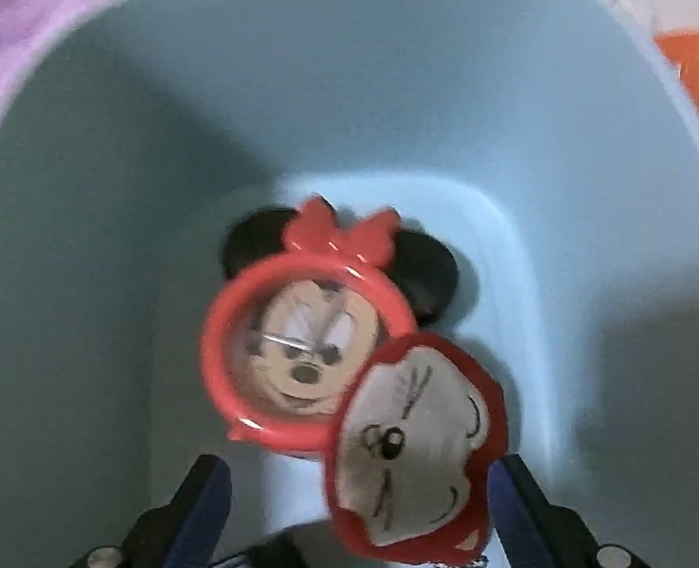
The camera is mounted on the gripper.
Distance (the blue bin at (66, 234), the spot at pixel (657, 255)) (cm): 23.2
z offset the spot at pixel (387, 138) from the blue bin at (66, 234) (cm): 7.9
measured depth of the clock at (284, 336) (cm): 22.2
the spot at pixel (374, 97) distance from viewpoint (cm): 23.8
